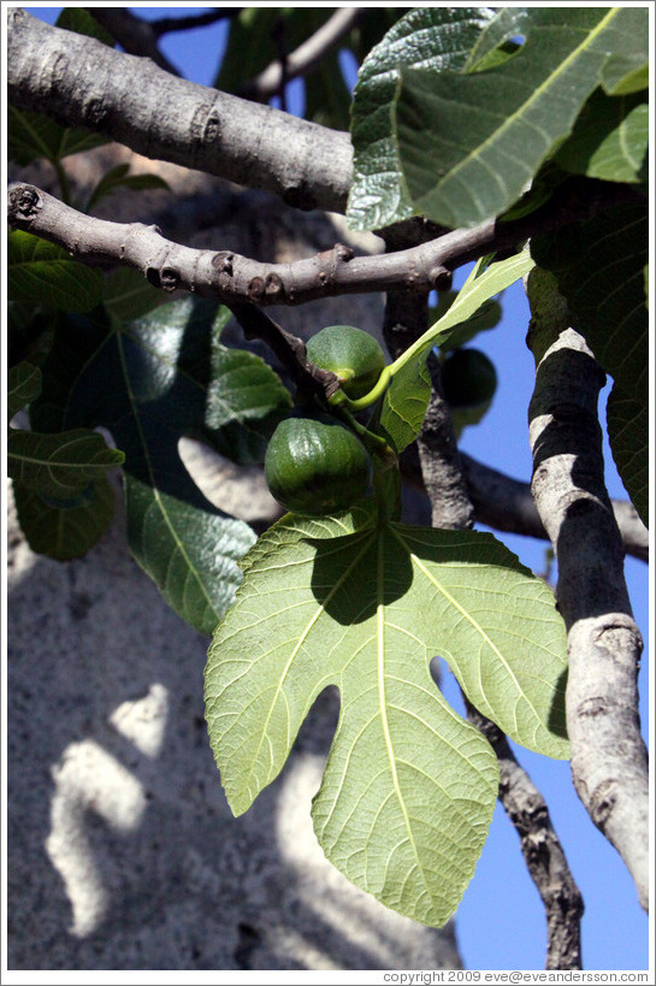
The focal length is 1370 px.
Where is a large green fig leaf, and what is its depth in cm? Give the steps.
Pixel: (386, 691)
Opposite edges: (340, 518), (448, 915)
Span in the image = sqrt((448 - 340)^2 + (915 - 518)^2) = 411 px
True span: about 15.5 cm
Distance from the camera = focal length * true span / span in the image = 1370 * 15.5 / 411 = 51.7 cm
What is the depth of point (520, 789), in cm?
63.5
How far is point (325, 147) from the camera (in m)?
0.72
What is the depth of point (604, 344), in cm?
46.2
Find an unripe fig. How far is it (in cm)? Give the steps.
Pixel: (317, 466)
Opposite edges: (269, 443), (367, 489)
Span in the image = sqrt((367 - 269)^2 + (489 - 443)^2) = 108 px
True span: about 3.9 cm
Distance from the camera = focal length * true span / span in the image = 1370 * 3.9 / 108 = 49.5 cm
